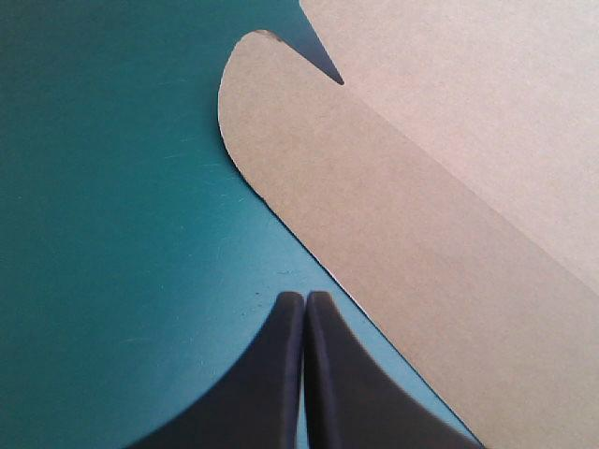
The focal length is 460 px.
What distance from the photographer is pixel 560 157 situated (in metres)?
0.357

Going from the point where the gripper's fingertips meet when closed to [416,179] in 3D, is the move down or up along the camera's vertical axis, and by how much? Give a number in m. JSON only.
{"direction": "up", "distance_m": 0.050}

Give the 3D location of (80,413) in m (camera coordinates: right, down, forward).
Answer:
(-0.114, 0.110, 0.243)

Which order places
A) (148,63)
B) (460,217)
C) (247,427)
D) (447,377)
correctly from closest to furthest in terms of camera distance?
(247,427) < (447,377) < (460,217) < (148,63)

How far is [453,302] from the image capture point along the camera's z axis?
285 mm

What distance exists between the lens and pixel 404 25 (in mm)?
446

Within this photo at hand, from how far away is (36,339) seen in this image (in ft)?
0.870

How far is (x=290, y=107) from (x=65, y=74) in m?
0.189

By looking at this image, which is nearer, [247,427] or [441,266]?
[247,427]

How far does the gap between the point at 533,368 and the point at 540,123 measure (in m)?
0.203

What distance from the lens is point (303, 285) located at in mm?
289

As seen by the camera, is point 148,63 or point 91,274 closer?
point 91,274

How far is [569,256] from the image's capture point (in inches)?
12.06

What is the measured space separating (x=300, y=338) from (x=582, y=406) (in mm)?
236

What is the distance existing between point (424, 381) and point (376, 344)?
0.104 ft

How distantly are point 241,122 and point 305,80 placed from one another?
73mm

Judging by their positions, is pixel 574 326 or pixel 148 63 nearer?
pixel 574 326

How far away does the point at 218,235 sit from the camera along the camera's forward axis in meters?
0.306

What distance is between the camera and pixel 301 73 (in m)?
0.401

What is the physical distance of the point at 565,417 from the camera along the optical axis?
0.822 feet

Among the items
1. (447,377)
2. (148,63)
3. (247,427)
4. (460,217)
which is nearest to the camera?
(247,427)

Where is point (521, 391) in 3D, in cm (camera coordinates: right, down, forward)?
(12.3, 10.4, 25.8)

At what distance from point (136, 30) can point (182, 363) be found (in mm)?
306

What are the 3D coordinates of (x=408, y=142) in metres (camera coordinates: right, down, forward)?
(0.086, -0.047, 0.360)

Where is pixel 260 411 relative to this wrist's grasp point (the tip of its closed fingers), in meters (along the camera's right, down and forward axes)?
(-0.007, -0.002, -0.054)

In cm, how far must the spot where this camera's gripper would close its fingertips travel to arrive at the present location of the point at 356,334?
16.0

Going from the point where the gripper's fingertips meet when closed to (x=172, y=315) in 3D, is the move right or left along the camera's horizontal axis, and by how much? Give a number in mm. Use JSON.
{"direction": "left", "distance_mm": 76}
